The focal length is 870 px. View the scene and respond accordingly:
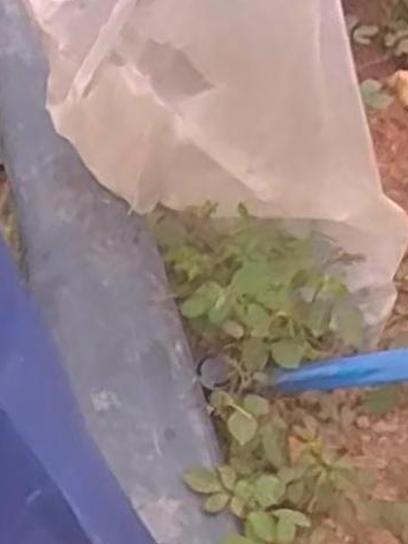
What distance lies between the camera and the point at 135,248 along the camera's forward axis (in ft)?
2.05

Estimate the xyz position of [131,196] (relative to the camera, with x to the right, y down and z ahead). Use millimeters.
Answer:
(-54, -55, 641)

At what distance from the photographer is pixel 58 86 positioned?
0.65 meters

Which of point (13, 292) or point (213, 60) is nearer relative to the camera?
point (13, 292)

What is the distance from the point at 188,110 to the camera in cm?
61.4

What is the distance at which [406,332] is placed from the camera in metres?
0.77

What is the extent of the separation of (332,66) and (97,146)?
0.18 m

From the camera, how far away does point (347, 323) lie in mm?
716

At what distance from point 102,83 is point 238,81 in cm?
11.2

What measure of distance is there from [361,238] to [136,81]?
22.5 centimetres

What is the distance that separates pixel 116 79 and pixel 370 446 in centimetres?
33.7

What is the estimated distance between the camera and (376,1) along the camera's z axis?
47.02 inches

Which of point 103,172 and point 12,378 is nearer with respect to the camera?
point 12,378

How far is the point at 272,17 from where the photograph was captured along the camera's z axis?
20.73 inches

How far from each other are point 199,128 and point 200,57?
0.06 metres

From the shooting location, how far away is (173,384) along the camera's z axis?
1.787 feet

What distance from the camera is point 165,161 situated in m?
0.64

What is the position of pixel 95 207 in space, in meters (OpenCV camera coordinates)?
(-0.081, -0.048, 0.644)

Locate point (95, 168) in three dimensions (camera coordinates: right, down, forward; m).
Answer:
(-0.081, -0.077, 0.642)

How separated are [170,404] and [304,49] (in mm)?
233

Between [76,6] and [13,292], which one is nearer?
[13,292]

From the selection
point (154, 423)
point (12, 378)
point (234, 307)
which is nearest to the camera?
point (12, 378)

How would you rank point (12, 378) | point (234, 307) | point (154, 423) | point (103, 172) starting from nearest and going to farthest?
1. point (12, 378)
2. point (154, 423)
3. point (234, 307)
4. point (103, 172)
